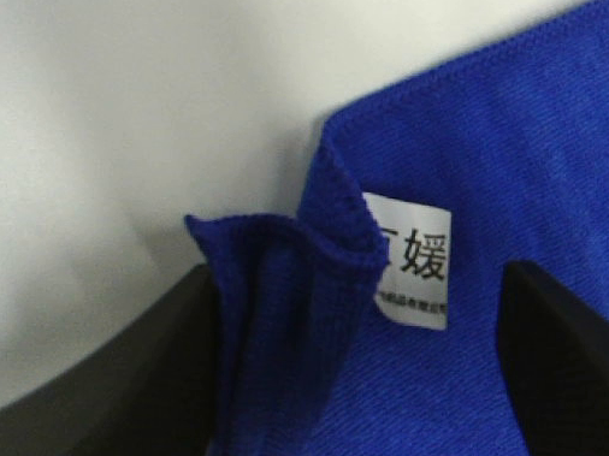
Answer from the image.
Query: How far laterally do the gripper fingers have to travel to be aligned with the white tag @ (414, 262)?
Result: 0.5 inches to the right
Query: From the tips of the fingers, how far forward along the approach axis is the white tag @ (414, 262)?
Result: 0.4 inches
